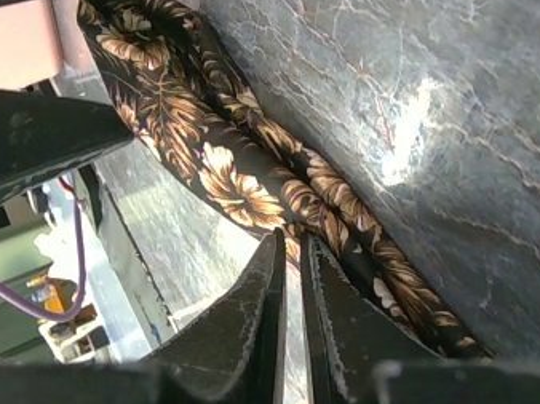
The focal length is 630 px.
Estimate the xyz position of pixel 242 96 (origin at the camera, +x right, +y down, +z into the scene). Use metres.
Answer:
(-0.007, -0.026, 0.155)

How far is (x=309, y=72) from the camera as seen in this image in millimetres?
129

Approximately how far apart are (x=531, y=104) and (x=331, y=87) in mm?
50

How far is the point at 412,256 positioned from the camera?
0.120 metres

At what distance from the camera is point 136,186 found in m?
0.342

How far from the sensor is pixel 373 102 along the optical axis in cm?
11.2

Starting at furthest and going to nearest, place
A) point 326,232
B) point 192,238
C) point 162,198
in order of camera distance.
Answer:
1. point 162,198
2. point 192,238
3. point 326,232

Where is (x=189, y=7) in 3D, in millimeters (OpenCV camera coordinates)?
(-22, -53, 169)

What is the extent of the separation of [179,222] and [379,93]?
0.612 feet

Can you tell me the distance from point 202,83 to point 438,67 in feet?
0.262

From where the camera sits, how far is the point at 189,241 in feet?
0.922

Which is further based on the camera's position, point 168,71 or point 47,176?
point 47,176

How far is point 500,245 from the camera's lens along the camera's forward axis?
96 millimetres

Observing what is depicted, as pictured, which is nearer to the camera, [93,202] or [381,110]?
[381,110]

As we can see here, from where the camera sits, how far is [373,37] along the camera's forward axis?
0.344 ft

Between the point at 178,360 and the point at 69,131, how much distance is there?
0.442ft

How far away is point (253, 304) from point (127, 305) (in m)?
0.462

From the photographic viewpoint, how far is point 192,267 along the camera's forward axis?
29.3cm

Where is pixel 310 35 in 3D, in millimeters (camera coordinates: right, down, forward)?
(8, -33, 123)

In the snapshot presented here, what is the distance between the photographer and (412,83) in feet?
0.329

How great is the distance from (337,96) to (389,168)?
0.018 meters

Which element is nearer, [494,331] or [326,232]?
[494,331]

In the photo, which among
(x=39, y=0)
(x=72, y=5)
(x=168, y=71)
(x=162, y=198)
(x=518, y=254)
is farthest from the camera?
(x=39, y=0)
